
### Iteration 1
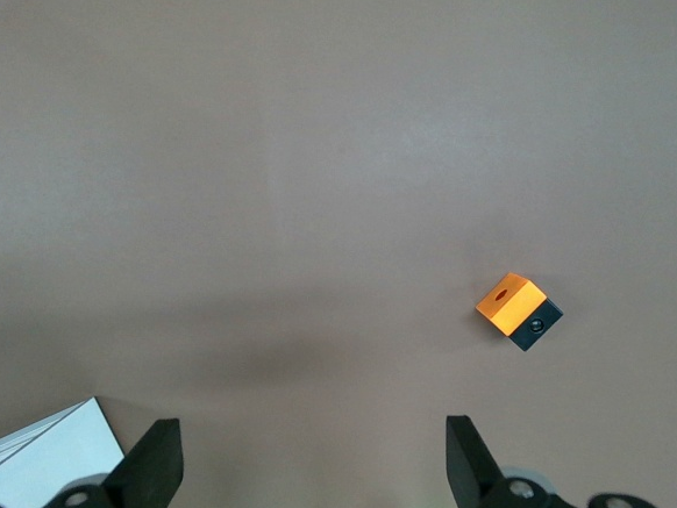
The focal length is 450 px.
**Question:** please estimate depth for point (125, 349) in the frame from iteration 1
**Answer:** 26.4 inches

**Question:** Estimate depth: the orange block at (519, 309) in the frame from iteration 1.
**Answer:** 22.4 inches


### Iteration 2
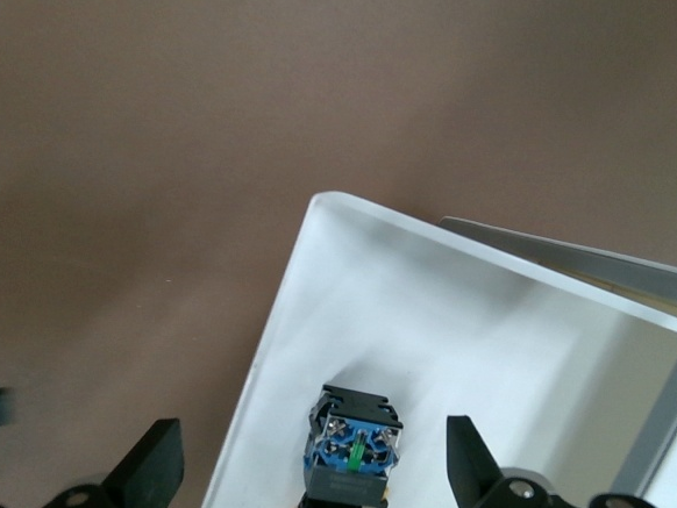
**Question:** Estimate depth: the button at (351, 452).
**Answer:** 7.9 inches


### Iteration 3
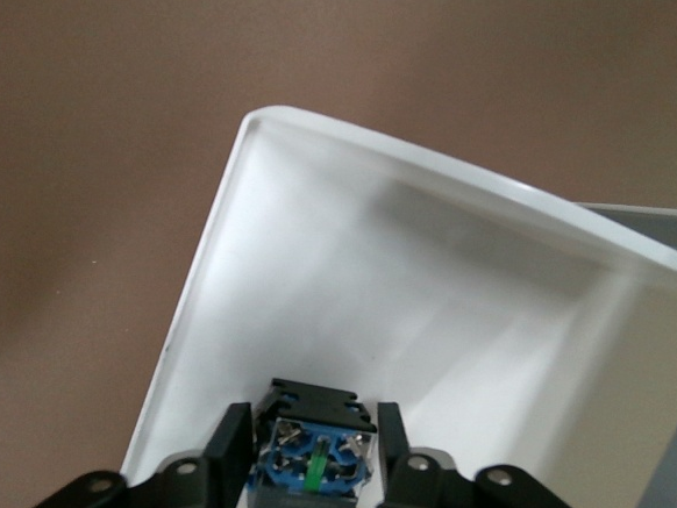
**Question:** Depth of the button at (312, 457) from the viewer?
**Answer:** 5.4 inches


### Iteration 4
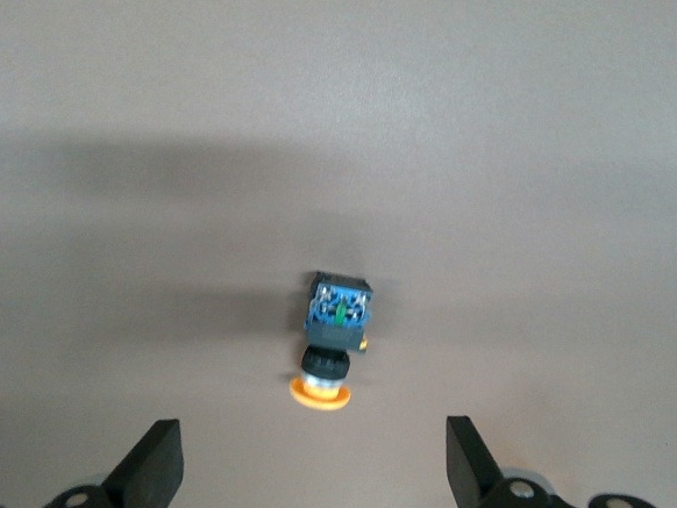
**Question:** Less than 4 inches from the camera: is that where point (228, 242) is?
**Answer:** no

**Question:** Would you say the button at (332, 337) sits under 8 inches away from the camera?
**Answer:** no

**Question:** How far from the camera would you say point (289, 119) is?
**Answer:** 10.0 inches

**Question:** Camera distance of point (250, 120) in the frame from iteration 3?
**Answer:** 5.5 inches

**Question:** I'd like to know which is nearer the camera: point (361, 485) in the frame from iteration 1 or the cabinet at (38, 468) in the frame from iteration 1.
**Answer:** the cabinet at (38, 468) in the frame from iteration 1

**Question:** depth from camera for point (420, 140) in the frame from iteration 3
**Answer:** 14.7 inches

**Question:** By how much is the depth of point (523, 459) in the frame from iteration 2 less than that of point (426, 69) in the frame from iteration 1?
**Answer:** 15.0 inches

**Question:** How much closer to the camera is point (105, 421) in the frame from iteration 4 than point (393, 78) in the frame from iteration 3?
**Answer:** 2.6 inches

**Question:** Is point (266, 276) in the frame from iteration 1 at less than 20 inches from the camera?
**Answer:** no

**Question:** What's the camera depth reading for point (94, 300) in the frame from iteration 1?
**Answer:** 26.2 inches

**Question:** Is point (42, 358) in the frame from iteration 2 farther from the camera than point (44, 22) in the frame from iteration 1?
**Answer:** no

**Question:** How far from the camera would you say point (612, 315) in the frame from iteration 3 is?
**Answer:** 6.6 inches

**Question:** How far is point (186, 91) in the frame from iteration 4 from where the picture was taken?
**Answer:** 9.7 inches

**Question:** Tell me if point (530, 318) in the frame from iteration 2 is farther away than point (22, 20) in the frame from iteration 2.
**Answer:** no

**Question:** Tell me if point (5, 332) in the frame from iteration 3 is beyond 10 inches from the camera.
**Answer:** yes

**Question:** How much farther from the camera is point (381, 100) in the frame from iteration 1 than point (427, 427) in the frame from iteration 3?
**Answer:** 17.1 inches

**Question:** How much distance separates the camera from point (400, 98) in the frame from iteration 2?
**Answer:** 15.6 inches

